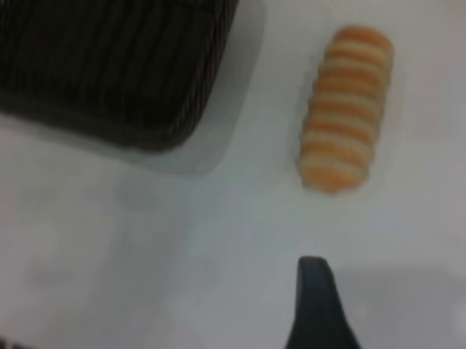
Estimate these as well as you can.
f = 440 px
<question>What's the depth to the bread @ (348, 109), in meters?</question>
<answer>It's about 0.370 m away.</answer>
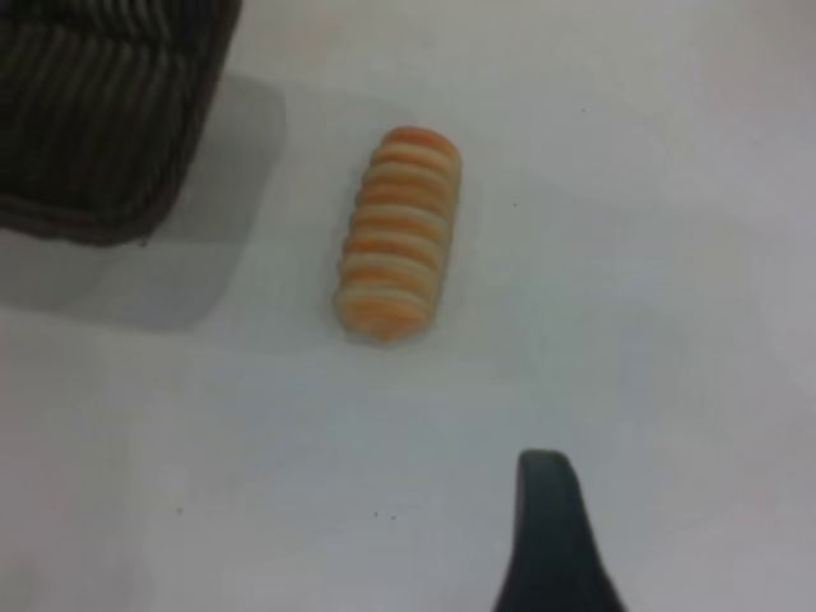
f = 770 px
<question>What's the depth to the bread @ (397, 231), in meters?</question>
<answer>It's about 0.466 m away.</answer>
